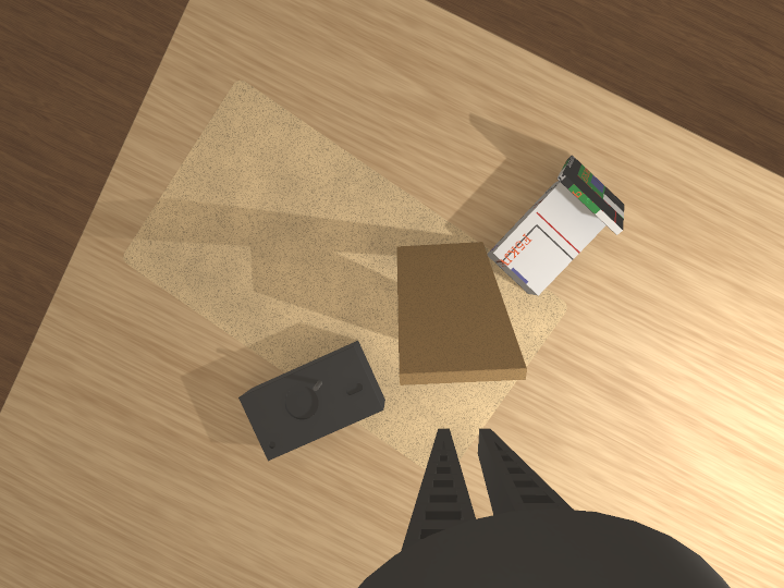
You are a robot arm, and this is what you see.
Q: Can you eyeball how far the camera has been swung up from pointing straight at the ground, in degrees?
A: 3
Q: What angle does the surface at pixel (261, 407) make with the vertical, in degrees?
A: 90
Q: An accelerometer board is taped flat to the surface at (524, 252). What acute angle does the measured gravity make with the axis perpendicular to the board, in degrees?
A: 0
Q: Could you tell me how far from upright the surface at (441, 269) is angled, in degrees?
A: 32
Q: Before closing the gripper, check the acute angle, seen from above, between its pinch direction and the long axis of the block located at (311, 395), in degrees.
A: 25
